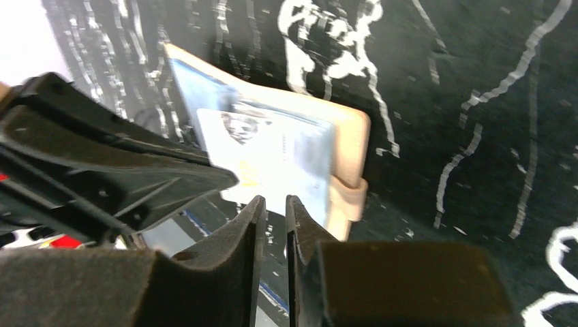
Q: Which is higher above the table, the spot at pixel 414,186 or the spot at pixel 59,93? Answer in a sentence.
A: The spot at pixel 59,93 is higher.
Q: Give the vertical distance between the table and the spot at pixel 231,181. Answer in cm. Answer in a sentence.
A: Its height is 3.3 cm.
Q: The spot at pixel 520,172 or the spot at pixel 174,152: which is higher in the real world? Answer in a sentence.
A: It's the spot at pixel 174,152.
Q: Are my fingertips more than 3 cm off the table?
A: Yes
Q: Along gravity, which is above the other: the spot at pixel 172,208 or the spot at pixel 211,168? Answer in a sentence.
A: The spot at pixel 172,208 is higher.
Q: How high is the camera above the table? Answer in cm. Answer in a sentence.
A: It's 11.8 cm up.
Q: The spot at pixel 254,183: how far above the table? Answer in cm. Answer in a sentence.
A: It's 2.0 cm up.
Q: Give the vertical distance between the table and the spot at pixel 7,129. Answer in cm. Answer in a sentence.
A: Its height is 12.0 cm.
